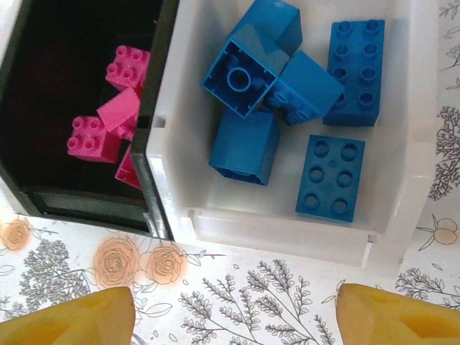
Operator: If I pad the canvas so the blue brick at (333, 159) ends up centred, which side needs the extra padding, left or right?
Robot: Right
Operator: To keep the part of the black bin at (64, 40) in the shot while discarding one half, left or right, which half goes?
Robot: Right
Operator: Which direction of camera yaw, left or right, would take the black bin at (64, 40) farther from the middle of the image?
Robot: Right
